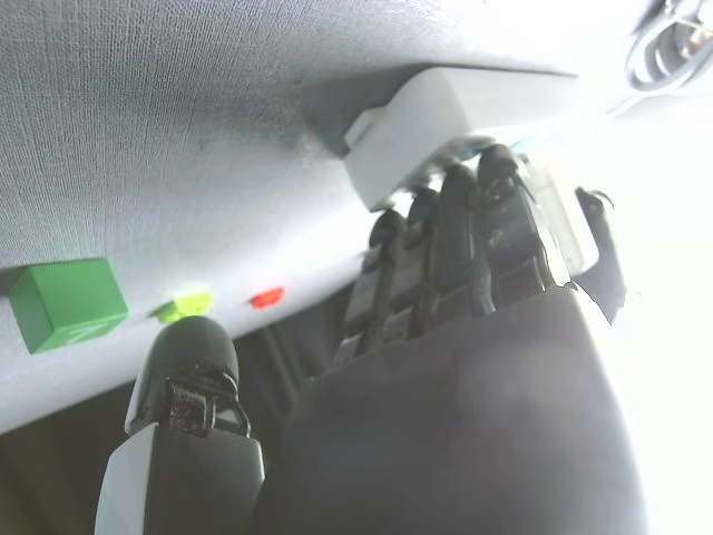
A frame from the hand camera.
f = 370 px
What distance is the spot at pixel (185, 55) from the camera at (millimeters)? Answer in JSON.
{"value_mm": 91}
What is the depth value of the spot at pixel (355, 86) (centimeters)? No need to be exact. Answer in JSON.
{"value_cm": 14}
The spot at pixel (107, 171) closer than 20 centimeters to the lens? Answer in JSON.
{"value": true}
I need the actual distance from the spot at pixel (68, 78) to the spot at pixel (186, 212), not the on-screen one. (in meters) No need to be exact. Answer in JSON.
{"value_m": 0.09}
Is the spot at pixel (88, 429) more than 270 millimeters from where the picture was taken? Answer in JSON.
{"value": true}
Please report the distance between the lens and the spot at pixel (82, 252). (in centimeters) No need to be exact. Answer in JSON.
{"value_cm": 16}
